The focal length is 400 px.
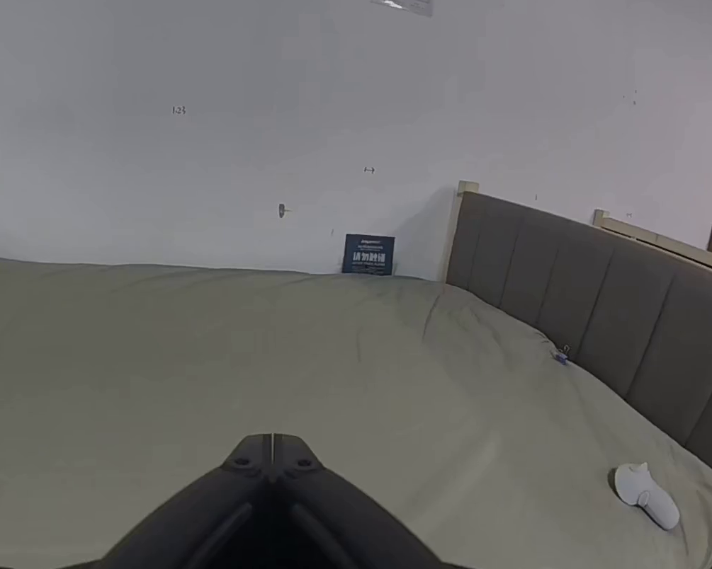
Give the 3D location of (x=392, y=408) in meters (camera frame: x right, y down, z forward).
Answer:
(0.062, 0.195, 0.621)

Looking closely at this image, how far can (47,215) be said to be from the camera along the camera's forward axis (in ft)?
3.185

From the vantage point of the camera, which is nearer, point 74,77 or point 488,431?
point 488,431

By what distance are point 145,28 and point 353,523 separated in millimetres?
1289

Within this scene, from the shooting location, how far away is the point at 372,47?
1.144 metres

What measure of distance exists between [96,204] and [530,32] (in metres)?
1.688

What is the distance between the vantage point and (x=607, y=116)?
1548mm

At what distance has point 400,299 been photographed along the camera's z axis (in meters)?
1.119

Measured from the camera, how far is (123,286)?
34.75 inches

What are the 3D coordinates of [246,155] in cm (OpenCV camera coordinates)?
(-31.9, -38.9, 113.3)

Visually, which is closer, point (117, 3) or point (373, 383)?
point (373, 383)

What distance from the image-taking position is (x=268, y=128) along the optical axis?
1.126 m

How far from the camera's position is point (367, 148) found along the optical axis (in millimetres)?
1251

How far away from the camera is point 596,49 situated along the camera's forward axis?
1417 mm

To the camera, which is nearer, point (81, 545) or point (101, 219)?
point (81, 545)

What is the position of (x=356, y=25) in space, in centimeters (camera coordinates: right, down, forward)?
(3.4, -81.0, 110.4)

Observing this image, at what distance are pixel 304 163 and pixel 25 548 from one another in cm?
116.5

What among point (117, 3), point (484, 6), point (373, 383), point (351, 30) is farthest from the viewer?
point (484, 6)

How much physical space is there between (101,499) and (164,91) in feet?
3.521

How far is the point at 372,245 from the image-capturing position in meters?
1.369

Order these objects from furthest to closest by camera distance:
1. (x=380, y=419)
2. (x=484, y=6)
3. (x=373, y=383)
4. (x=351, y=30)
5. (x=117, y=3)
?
1. (x=484, y=6)
2. (x=351, y=30)
3. (x=117, y=3)
4. (x=373, y=383)
5. (x=380, y=419)

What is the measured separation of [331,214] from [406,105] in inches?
17.49

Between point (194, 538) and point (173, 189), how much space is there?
1.196 m
